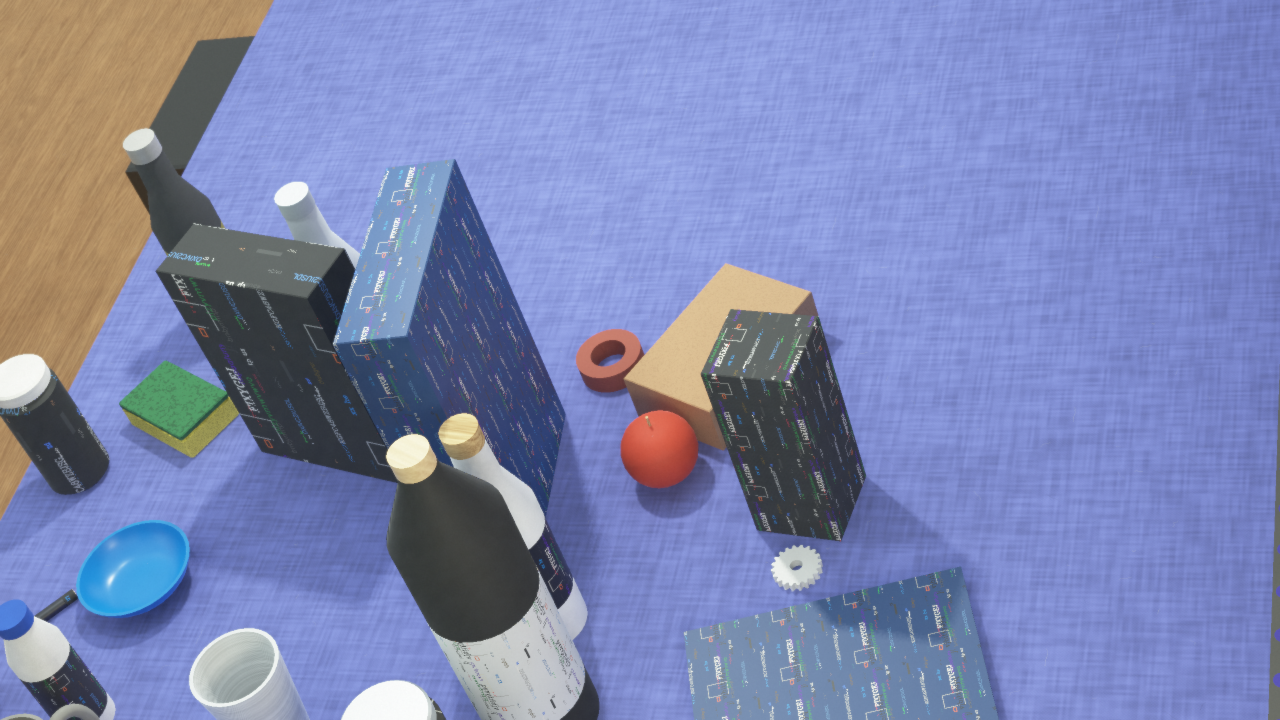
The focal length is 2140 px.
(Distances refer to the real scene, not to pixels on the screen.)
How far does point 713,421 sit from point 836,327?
0.533 feet

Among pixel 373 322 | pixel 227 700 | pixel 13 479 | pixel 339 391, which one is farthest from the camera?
pixel 13 479

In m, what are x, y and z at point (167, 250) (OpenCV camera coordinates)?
(-0.438, -0.102, 1.987)

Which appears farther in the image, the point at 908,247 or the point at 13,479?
the point at 13,479

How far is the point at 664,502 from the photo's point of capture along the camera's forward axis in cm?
176.5

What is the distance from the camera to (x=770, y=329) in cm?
160.2

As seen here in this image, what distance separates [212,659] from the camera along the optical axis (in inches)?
65.05

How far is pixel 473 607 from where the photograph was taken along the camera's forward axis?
4.866 ft

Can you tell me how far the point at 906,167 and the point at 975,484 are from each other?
39.5 centimetres

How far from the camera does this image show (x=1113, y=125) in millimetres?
1937

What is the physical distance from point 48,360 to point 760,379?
7.195 feet

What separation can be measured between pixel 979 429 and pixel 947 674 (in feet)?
0.82

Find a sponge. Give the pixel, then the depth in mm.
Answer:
[179, 408], 1964 mm

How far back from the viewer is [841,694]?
156.7cm

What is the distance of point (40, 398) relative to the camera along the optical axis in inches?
74.36

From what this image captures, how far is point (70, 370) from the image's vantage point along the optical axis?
3459mm

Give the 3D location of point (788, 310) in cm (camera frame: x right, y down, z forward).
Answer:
(12.6, -4.2, 181.1)

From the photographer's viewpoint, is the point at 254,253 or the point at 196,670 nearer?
the point at 196,670
